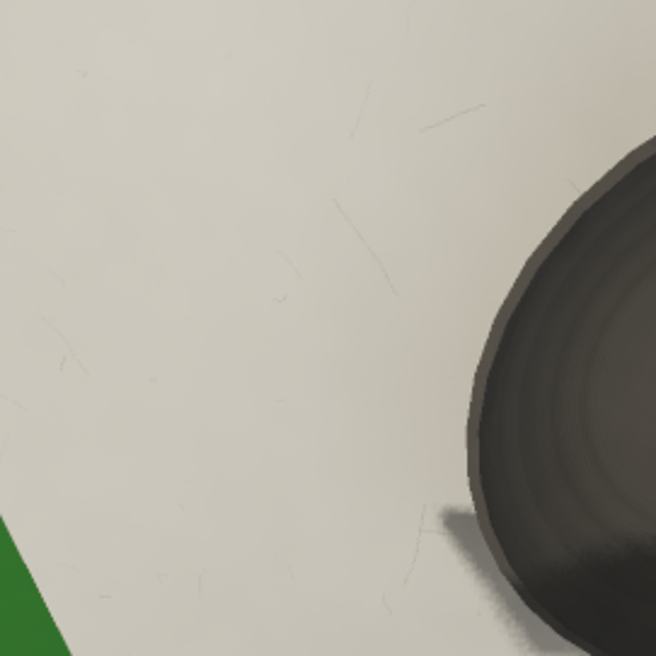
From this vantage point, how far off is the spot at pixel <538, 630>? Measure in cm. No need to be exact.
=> 24 cm
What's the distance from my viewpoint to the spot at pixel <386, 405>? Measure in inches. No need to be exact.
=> 9 in
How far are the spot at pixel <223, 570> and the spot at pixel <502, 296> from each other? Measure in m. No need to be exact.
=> 0.13 m
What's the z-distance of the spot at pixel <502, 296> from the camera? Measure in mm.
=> 203 mm
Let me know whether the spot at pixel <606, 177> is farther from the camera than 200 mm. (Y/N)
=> N
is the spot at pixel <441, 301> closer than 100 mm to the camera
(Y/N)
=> N
